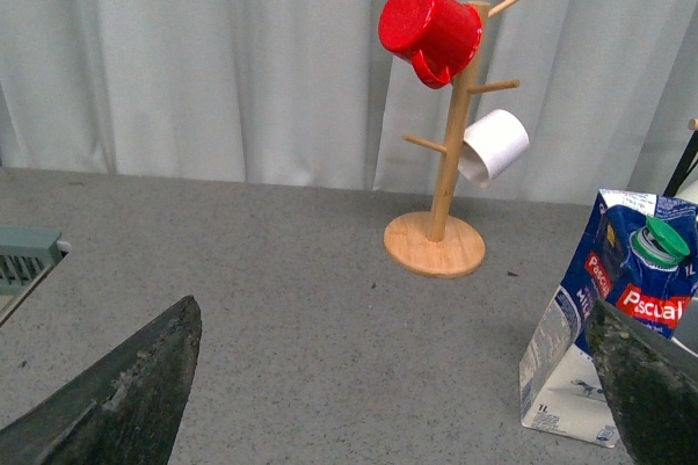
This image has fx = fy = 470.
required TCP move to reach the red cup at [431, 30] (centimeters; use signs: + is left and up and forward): [-6.3, +1.7, +34.6]
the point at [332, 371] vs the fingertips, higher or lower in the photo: lower
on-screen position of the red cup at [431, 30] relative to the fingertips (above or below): above
